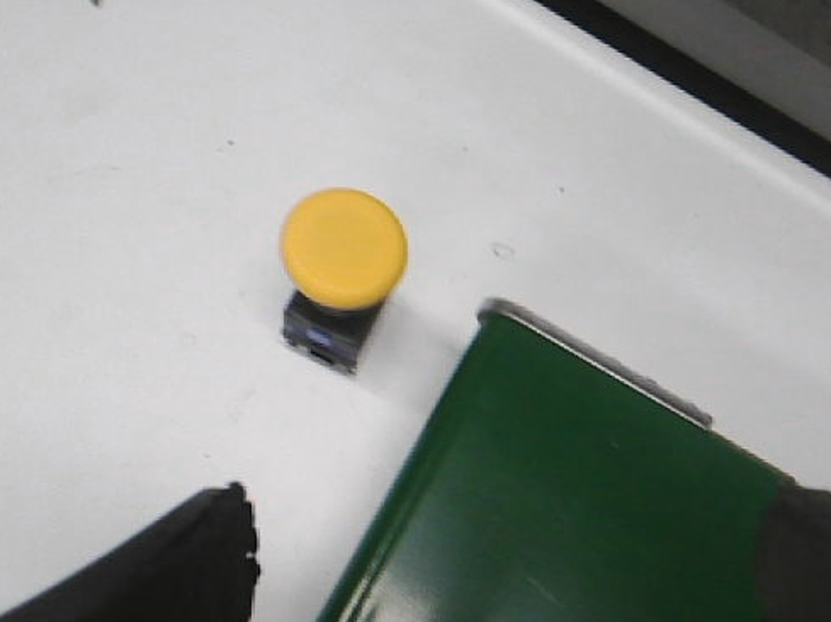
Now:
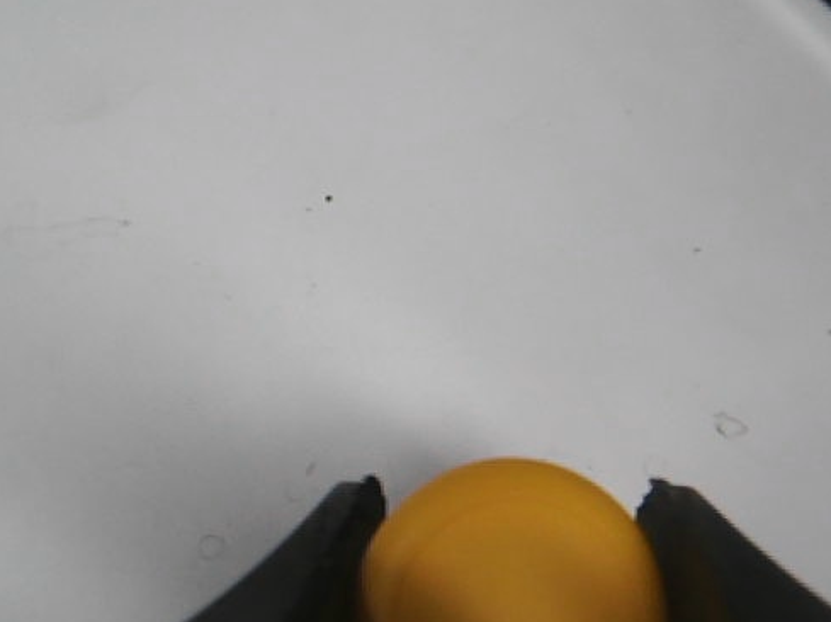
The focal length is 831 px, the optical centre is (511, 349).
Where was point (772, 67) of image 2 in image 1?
[504, 40]
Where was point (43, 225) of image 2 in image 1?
[69, 174]
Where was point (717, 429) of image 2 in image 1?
[494, 252]
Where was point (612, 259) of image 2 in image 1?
[414, 160]
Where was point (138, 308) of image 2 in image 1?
[128, 213]
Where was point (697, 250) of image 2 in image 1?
[468, 150]
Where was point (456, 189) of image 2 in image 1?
[310, 130]
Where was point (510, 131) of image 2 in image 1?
[340, 95]
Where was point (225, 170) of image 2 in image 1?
[170, 134]
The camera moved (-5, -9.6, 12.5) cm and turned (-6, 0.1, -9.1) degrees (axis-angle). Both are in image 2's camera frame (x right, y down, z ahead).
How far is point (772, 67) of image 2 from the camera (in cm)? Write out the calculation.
Match in image 1: (504, 40)
Lens distortion: small
Without the rotation = (504, 40) rotated by (6, -0.1, 9.1) degrees = (561, -60)
Parallax in x = 561 - 772 = -211 px
Pixels from centre = 561 - 511 = 50 px
Depth = (focal length * move right - pixels from centre * move ahead) / parallax = (831 * (-5) - 50 * 12.5) / (-211) = (-4155 - 625) / (-211) = -4780 / (-211) = 22.7 cm
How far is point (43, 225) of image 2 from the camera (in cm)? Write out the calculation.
Match in image 1: (69, 174)
Lens distortion: small
Without the rotation = (69, 174) rotated by (6, -0.1, 9.1) degrees = (94, 10)
Parallax in y = 10 - 225 = -215 px
Pixels from centre = 10 - 349 = -339 px
Depth = (focal length * move down - pixels from centre * move ahead) / parallax = (831 * (-9.6) - (-339) * 12.5) / (-215) = (-7977.6 - (-4237.5)) / (-215) = -3740.1 / (-215) = 17.4 cm
